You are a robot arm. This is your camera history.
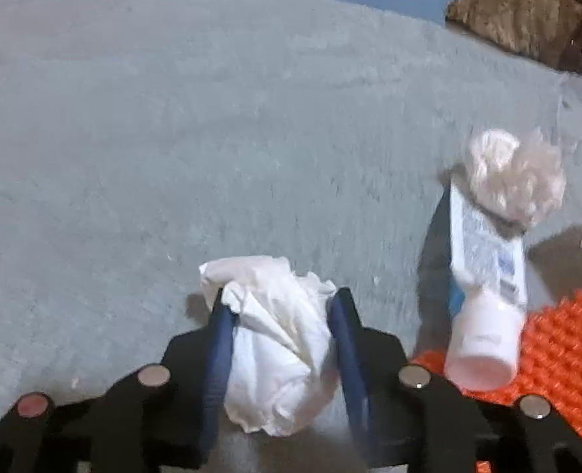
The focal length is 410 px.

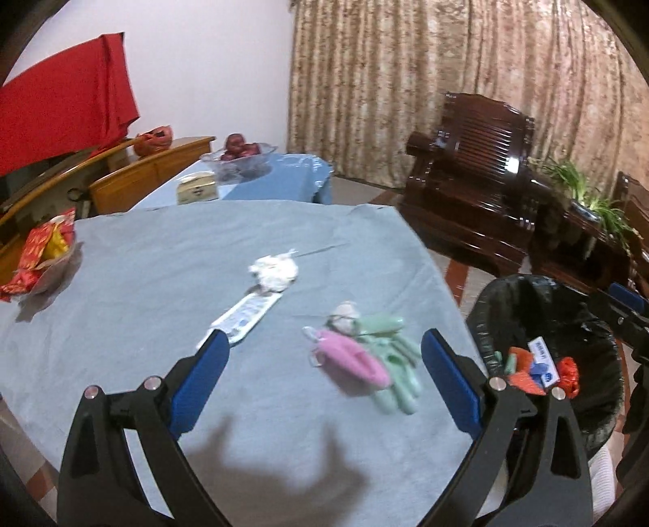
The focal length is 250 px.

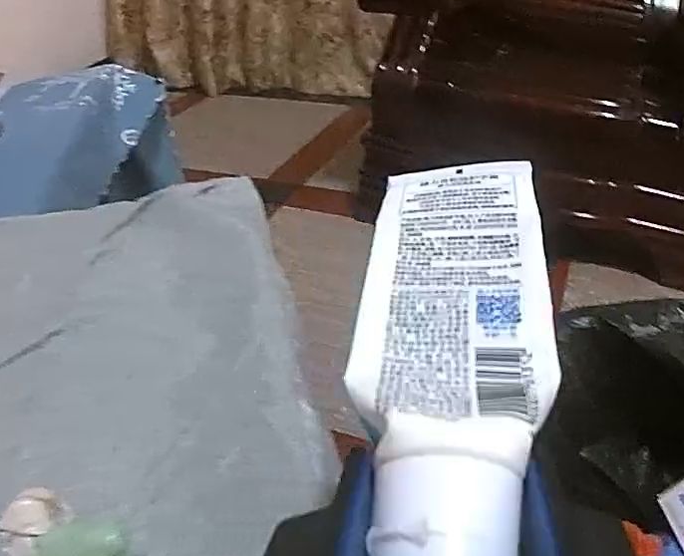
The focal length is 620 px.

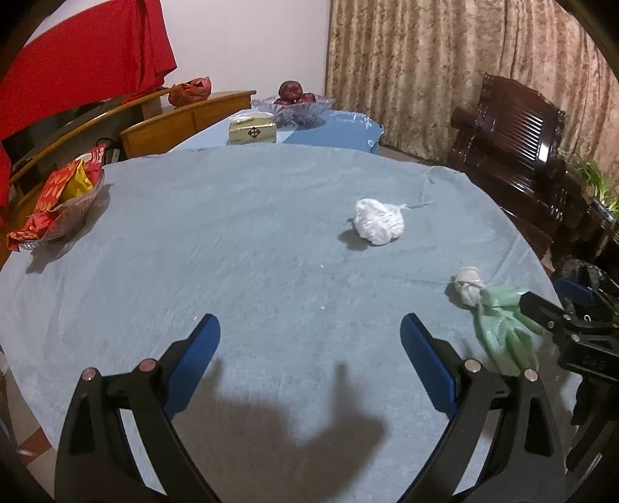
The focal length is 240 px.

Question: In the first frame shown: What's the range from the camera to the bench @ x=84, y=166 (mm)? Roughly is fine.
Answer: About 216 millimetres

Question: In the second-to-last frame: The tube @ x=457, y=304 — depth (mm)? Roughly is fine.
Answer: About 143 millimetres

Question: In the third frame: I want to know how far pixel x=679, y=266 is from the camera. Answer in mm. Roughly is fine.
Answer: About 1179 millimetres

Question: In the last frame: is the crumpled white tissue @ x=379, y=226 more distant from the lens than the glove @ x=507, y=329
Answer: Yep

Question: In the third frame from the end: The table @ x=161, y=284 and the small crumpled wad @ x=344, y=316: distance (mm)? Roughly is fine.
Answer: About 307 millimetres

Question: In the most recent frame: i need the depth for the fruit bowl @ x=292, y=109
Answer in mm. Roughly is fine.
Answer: About 582 millimetres

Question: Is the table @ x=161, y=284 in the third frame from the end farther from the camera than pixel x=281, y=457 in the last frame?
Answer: Yep

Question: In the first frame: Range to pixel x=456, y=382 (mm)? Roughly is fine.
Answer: About 139 millimetres

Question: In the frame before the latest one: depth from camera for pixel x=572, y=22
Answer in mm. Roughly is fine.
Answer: About 1509 millimetres

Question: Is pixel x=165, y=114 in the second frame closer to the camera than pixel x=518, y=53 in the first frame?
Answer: Yep

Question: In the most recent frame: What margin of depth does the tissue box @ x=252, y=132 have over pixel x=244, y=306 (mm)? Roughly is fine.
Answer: About 293 millimetres

